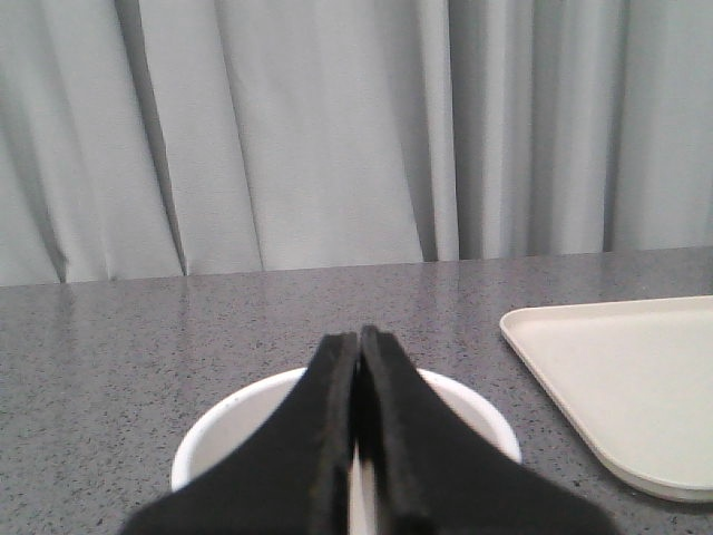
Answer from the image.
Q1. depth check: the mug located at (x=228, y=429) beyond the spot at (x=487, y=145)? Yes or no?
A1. no

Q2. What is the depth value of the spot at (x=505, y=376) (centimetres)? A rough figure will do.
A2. approximately 36 centimetres

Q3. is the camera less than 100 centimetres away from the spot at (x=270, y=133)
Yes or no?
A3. yes

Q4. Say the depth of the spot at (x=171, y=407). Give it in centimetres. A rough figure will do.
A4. approximately 35 centimetres

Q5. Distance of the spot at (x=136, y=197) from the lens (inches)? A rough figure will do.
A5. approximately 24 inches

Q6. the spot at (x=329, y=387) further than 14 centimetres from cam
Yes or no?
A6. no

